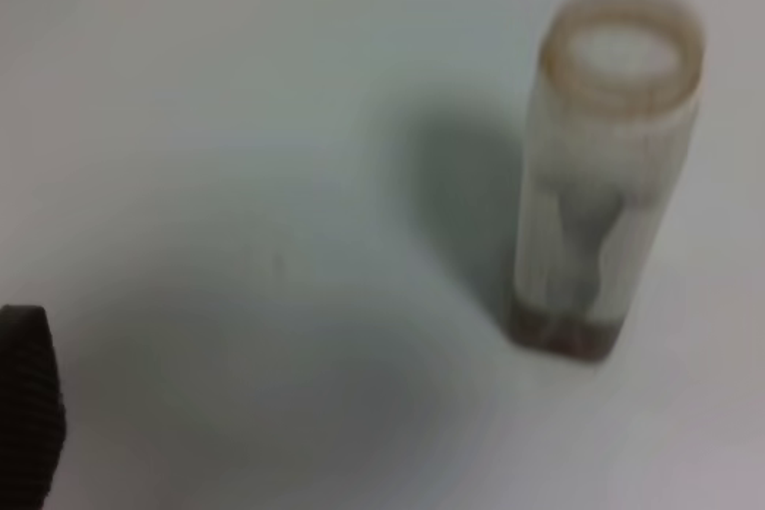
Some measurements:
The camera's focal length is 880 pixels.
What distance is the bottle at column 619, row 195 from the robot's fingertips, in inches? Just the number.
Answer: 4.5
